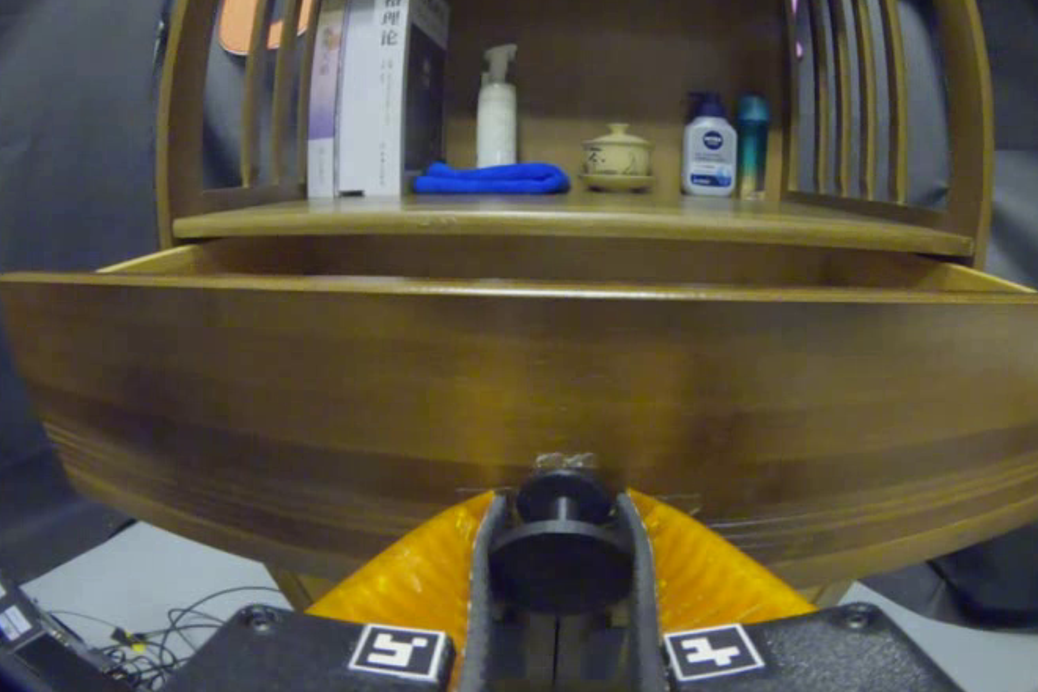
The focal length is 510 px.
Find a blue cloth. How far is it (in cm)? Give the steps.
Pixel: (516, 176)
Edges: (417, 177), (566, 177)
Apparent size = 566 − 417 = 149 px
Actual size ≈ 14.0 cm
Depth = focal length × actual size / apparent size = 510 × 14.0 / 149 = 47.9 cm
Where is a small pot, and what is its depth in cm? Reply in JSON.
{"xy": [614, 153], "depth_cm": 51.2}
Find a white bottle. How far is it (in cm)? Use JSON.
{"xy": [496, 95], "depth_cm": 52.6}
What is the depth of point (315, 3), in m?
0.38
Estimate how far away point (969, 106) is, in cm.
23.5
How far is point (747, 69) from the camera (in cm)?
54.9
